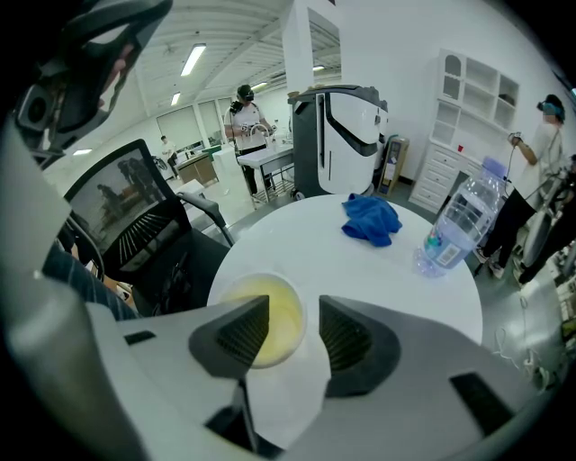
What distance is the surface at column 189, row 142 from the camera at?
399.2 cm
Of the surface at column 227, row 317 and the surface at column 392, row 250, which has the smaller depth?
The surface at column 227, row 317
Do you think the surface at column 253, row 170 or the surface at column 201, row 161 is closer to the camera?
The surface at column 253, row 170
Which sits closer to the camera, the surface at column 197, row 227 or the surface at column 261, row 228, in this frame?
The surface at column 261, row 228
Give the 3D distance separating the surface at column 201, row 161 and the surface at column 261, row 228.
320.5 cm
